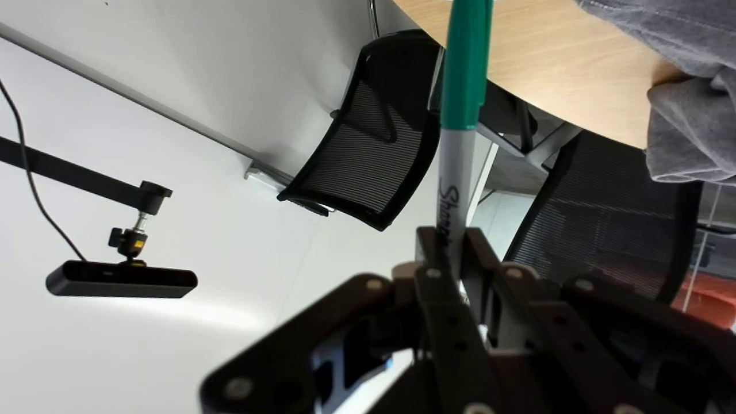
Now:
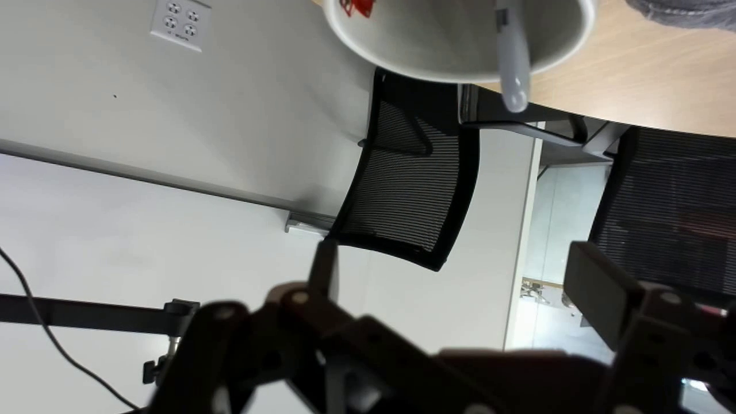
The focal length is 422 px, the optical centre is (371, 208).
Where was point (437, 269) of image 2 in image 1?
[381, 229]
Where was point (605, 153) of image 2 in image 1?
[543, 165]
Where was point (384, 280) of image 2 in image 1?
[327, 249]
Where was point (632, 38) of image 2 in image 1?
[572, 33]
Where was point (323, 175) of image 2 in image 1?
[290, 136]
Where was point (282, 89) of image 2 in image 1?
[270, 45]
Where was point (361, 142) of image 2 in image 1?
[333, 114]
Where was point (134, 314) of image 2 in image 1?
[112, 184]
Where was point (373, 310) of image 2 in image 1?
[310, 274]
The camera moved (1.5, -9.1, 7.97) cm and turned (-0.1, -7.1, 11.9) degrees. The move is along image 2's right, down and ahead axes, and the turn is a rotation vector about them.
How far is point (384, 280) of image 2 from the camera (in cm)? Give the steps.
Same point in image 1: (327, 249)
Lens distortion: small
Without the rotation = (327, 249) rotated by (0.1, 7.1, -11.9) degrees = (388, 251)
Shift in y = 251 - 280 = -29 px
Pixels from centre = 251 - 208 = 43 px
Depth = (focal length × move down - pixels from centre × move ahead) / shift = (422 × (-9.1) - 43 × 7.97) / (-29) = (-3840.2 - 342.71) / (-29) = -4182.91 / (-29) = 144.2 cm
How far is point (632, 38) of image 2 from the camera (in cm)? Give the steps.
Same point in image 1: (572, 33)
Lens distortion: small
Without the rotation = (572, 33) rotated by (0.1, 7.1, -11.9) degrees = (596, -25)
Shift in y = -25 - 38 = -63 px
Pixels from centre = -25 - 208 = -233 px
Depth = (focal length × move down - pixels from centre × move ahead) / shift = (422 × (-9.1) - (-233) × 7.97) / (-63) = (-3840.2 - (-1857.01)) / (-63) = -1983.19 / (-63) = 31.5 cm
